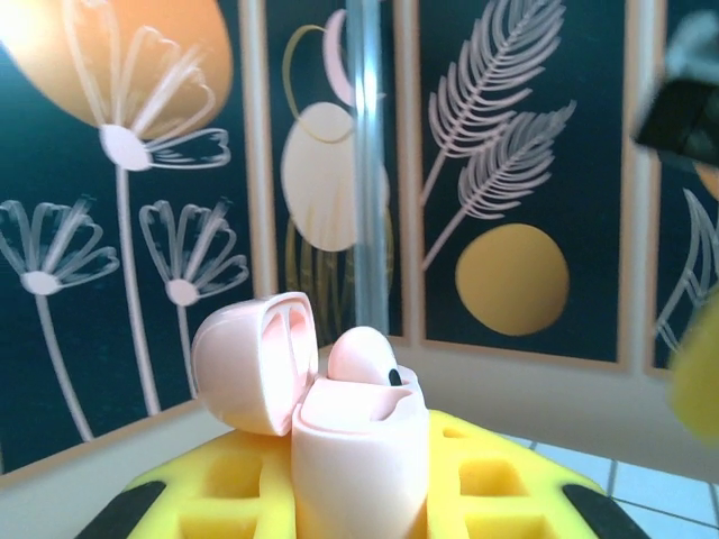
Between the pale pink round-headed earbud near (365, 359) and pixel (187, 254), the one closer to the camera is the pale pink round-headed earbud near (365, 359).
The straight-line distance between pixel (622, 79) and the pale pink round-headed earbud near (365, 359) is 68.7 cm.
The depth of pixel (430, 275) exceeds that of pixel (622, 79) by 19.5 cm.
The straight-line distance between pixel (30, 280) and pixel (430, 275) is 58.0 cm.
